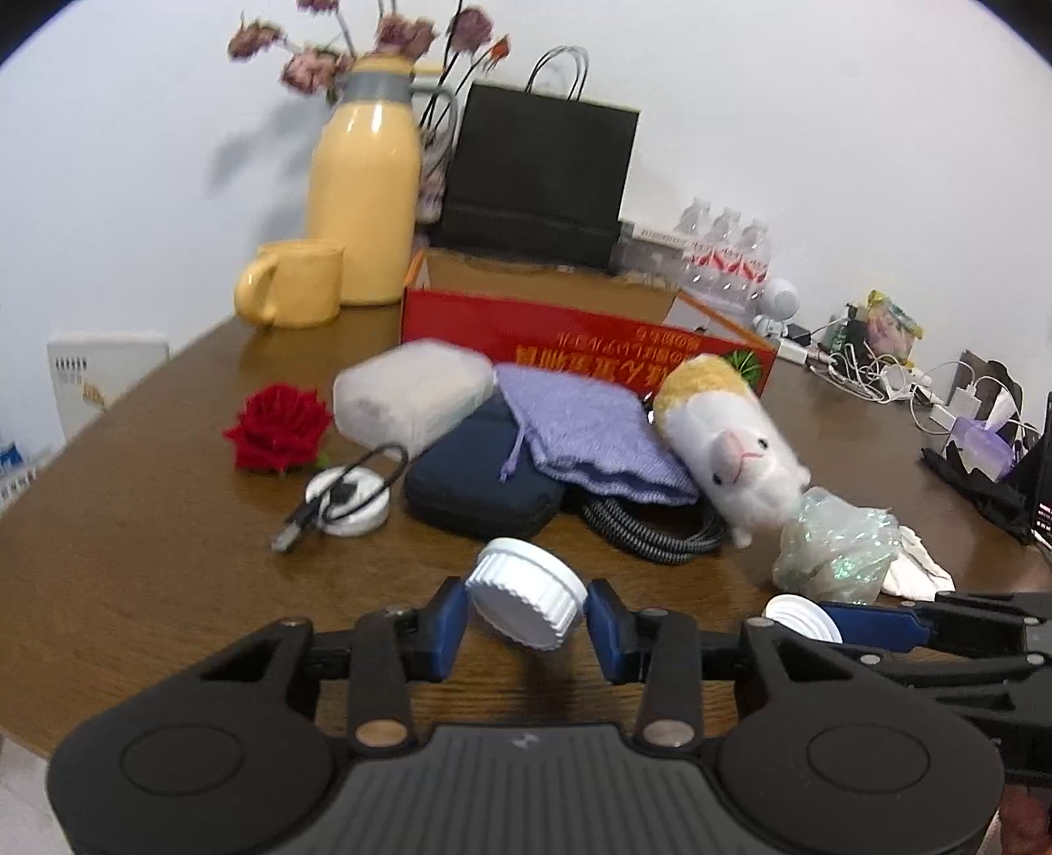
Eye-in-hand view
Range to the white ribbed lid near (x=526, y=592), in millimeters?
134 mm.
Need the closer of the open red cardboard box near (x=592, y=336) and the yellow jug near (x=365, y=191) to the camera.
The open red cardboard box.
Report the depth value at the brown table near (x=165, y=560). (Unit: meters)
0.166 m.
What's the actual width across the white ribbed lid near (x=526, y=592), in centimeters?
3.5 cm.
